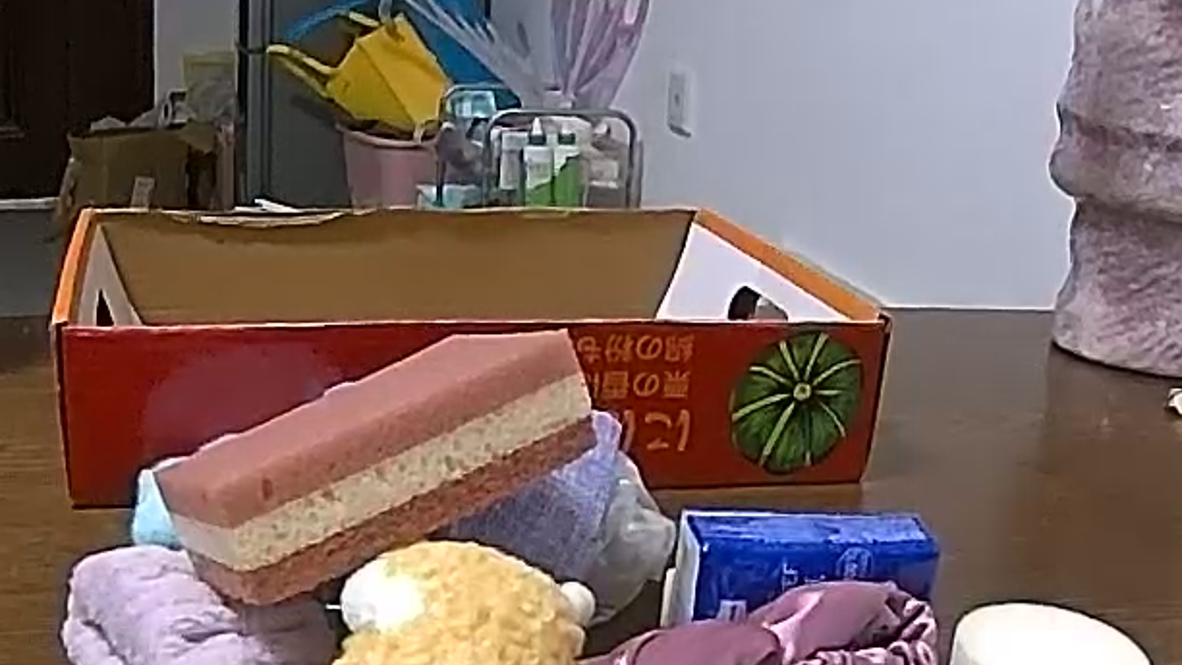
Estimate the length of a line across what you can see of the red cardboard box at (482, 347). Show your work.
True span ≈ 32.4 cm
Edge pixels: (57, 359), (888, 336)
Apparent span = √((888 - 57)² + (359 - 336)²) = 831 px
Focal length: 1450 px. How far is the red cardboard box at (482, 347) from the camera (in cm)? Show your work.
Depth = focal length · true span / apparent span = 1450 · 32.4 / 831 = 56.5 cm
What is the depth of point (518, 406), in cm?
35.5
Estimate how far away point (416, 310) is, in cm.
75.7
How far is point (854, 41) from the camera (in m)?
1.541
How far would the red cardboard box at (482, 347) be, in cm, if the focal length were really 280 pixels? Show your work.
Depth = focal length · true span / apparent span = 280 · 32.4 / 831 = 10.9 cm
